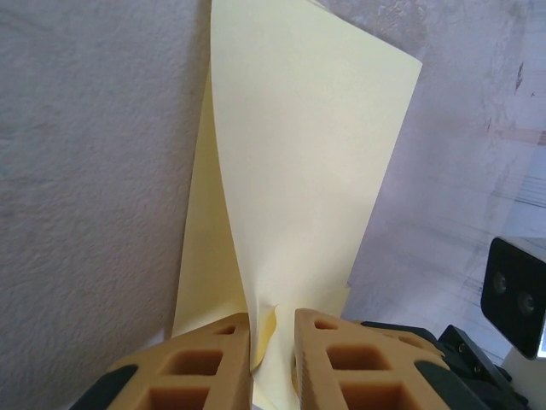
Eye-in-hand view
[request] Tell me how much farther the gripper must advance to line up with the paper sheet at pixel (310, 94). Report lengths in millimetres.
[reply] 41 mm
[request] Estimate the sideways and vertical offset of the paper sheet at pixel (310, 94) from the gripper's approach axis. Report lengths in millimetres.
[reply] Right by 12 mm / up by 57 mm
